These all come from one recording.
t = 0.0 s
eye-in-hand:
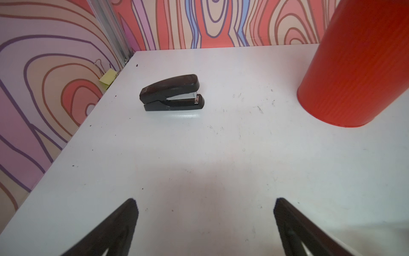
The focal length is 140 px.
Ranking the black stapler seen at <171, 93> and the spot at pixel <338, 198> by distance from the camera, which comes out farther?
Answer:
black stapler seen at <171, 93>
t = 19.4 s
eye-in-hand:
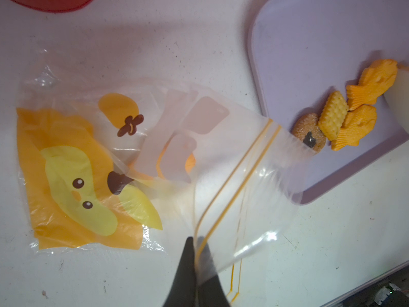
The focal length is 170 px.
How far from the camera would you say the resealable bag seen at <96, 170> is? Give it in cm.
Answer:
13.4
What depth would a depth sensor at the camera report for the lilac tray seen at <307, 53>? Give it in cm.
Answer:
19.4
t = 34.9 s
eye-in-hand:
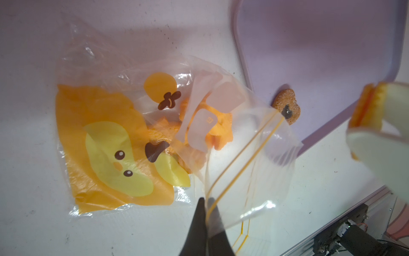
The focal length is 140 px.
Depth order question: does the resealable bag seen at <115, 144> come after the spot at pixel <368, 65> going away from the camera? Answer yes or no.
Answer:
No
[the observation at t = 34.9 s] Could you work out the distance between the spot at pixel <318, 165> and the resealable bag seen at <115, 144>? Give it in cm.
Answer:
34.7
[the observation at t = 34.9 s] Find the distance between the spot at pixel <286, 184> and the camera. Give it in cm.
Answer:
26.4
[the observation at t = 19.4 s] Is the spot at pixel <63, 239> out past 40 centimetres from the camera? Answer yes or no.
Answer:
No
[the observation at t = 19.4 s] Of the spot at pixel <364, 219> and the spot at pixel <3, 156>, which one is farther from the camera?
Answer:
spot at pixel <364, 219>
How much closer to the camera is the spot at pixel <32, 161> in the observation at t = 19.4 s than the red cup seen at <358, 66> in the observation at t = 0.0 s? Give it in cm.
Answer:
3.0
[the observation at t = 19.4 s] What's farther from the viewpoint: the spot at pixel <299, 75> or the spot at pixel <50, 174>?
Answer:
spot at pixel <299, 75>
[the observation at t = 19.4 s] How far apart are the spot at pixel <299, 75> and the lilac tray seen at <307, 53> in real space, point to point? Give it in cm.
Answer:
2.2
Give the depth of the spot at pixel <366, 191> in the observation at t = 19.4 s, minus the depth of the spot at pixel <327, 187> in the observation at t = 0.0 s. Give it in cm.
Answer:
13.6
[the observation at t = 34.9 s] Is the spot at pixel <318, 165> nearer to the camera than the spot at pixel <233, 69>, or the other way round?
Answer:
spot at pixel <233, 69>
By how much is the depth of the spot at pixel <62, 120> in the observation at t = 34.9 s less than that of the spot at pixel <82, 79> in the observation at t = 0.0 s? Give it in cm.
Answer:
16.7
